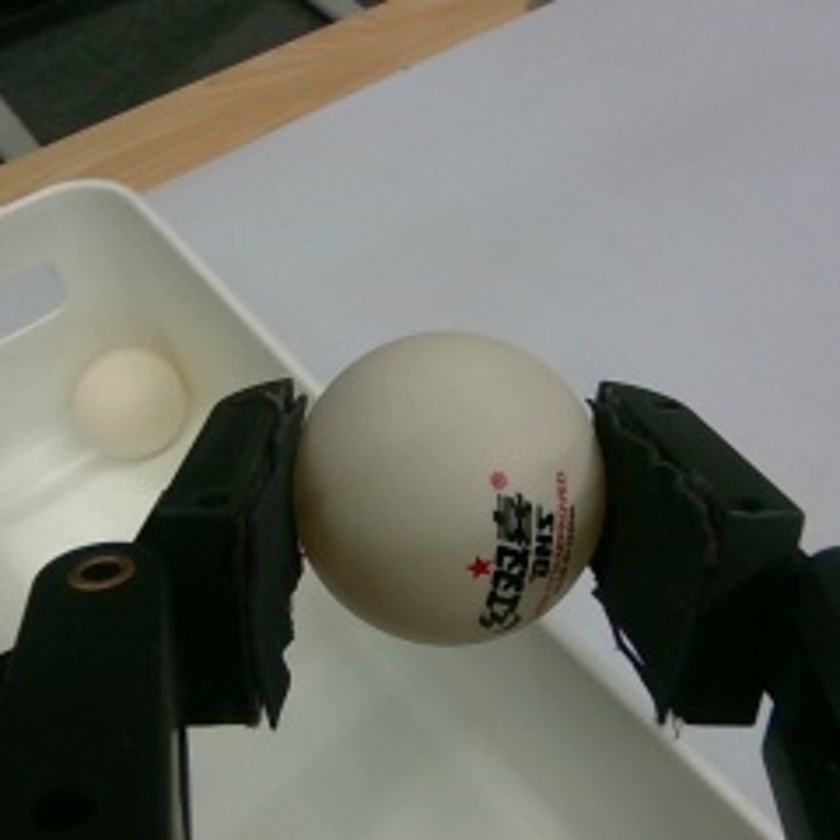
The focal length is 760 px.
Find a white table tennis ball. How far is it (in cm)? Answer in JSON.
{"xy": [131, 400], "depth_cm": 26.6}
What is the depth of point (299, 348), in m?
0.322
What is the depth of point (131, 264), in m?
0.254
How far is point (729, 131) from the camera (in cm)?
40.3
